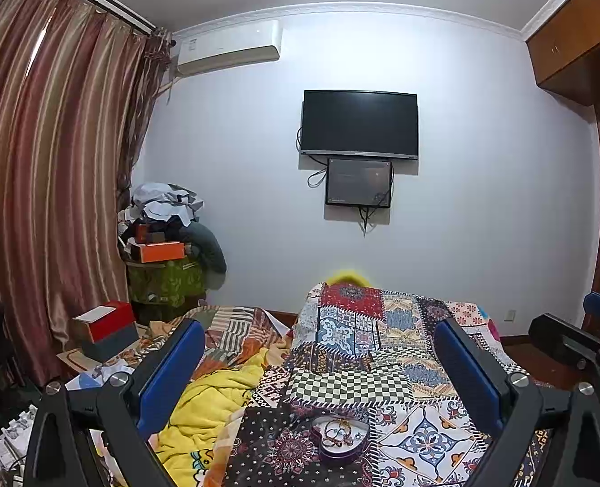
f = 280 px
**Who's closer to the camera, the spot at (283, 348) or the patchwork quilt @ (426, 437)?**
patchwork quilt @ (426, 437)

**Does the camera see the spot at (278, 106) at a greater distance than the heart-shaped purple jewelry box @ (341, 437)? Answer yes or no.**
yes

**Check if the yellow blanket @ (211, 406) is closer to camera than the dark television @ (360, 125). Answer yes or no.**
yes

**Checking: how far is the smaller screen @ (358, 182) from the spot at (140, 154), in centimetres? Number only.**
176.3

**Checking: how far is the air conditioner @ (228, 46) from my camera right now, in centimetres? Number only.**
159.7

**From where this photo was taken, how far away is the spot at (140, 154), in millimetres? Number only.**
1941

